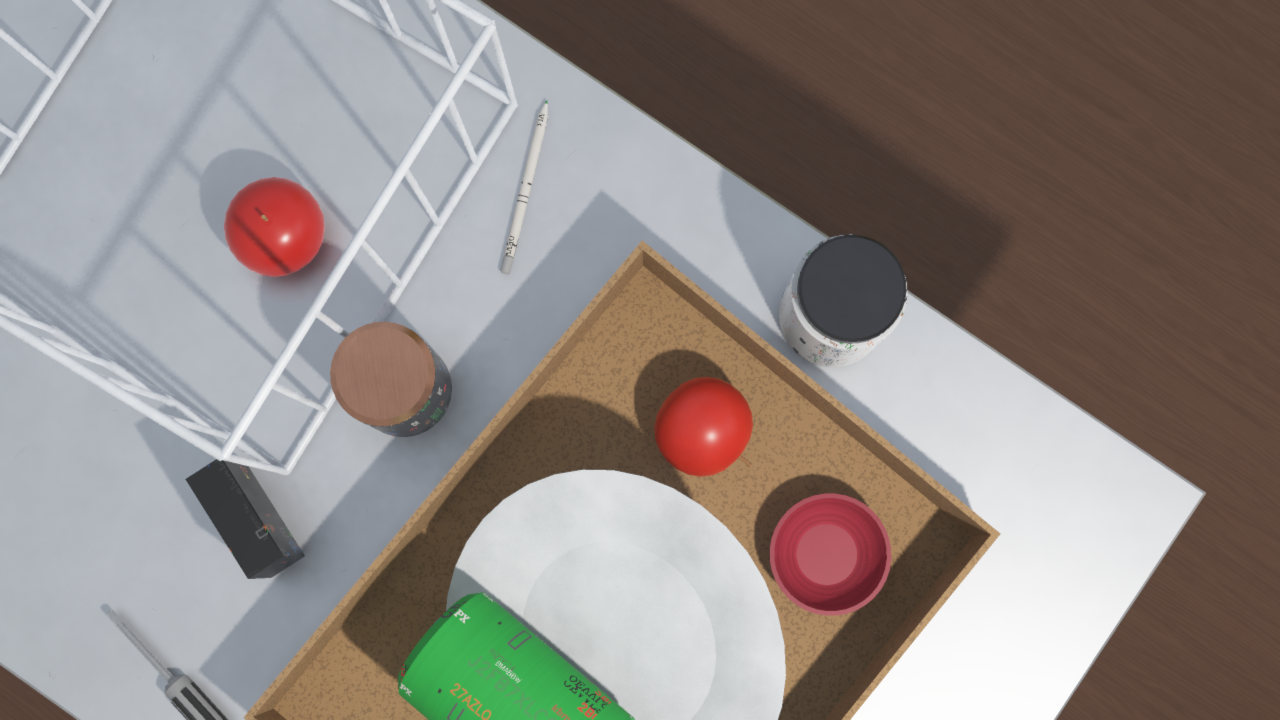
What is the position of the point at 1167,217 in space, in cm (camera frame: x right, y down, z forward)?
(53.6, -14.5, 207.4)

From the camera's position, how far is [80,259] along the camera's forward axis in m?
1.408

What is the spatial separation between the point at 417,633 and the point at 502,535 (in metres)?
0.113

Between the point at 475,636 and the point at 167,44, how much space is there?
1.577 ft

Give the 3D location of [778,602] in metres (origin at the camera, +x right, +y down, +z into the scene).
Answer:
(0.094, 0.164, 1.382)

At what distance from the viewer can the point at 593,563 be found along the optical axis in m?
1.308

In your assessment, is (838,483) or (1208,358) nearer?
(838,483)

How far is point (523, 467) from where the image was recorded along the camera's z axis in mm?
1391

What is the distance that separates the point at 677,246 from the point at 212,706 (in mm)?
442

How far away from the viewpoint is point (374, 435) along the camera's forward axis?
4.580 feet

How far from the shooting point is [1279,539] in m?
2.042

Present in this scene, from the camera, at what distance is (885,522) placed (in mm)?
1387

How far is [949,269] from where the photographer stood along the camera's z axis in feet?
6.789

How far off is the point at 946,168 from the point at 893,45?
13.8 centimetres

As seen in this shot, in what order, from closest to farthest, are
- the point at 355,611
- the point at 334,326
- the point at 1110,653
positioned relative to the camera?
the point at 334,326 < the point at 355,611 < the point at 1110,653

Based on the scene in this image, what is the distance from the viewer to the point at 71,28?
4.672 ft

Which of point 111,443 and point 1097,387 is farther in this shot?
point 1097,387
